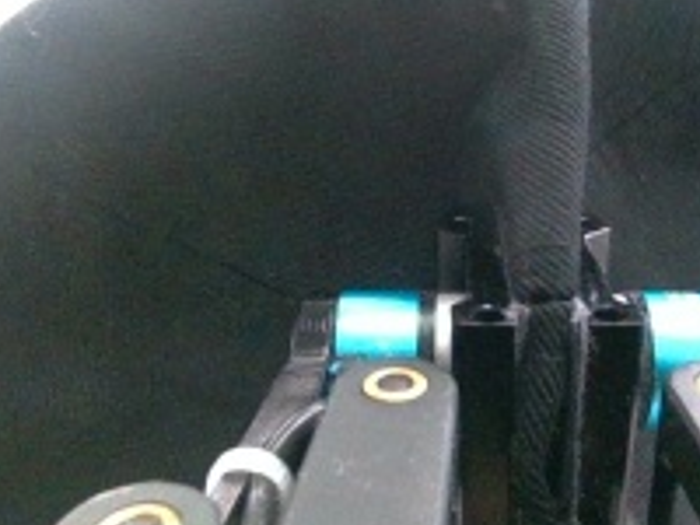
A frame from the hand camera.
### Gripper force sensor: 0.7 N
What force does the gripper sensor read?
The gripper force sensor reads 0.7 N.

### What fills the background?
A dark, nearly black surface fills most of the background.

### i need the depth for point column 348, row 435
Approximately 7.0cm

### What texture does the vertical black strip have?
It has a ribbed texture with fine diagonal lines.

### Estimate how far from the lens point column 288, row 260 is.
Approximately 15.9cm

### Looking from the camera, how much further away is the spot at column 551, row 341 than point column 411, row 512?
Approximately 2.9cm

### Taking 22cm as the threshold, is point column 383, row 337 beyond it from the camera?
No

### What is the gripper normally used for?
It is used for grasping and holding objects.

